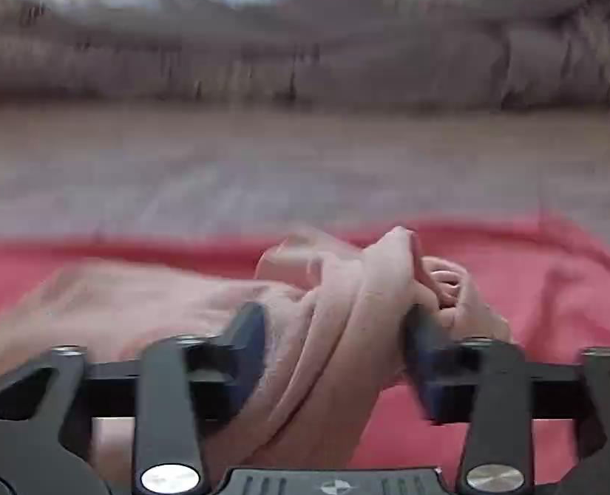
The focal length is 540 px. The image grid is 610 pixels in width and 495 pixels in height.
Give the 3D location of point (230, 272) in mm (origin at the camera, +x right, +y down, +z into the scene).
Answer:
(-64, 22, 474)

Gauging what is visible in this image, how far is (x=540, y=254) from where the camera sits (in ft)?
1.529

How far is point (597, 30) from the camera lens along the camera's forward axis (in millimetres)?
800

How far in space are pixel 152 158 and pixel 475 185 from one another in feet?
1.346

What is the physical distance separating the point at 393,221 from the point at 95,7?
2.387 ft

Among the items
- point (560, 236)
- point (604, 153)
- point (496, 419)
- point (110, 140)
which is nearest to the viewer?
point (496, 419)

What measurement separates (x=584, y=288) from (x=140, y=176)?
509mm

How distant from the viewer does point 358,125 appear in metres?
0.800

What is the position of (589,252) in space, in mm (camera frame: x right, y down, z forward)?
(258, 10, 460)

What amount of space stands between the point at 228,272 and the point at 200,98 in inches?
20.89

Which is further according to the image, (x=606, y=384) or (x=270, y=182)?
(x=270, y=182)

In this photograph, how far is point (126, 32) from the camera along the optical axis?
0.900m

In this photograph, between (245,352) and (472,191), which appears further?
(472,191)

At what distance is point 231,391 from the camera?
0.090m

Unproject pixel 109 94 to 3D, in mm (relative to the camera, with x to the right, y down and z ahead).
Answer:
(-357, -268, 935)

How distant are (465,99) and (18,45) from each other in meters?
0.832

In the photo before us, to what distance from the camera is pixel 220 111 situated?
871 millimetres

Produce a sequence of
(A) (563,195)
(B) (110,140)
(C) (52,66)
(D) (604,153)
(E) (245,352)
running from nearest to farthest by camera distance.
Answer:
1. (E) (245,352)
2. (A) (563,195)
3. (D) (604,153)
4. (B) (110,140)
5. (C) (52,66)

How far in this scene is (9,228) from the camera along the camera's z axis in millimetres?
550

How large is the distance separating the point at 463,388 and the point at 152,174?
62.6 centimetres

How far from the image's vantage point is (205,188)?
627mm

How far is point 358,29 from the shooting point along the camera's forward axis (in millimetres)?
862

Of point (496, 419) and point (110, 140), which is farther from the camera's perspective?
point (110, 140)
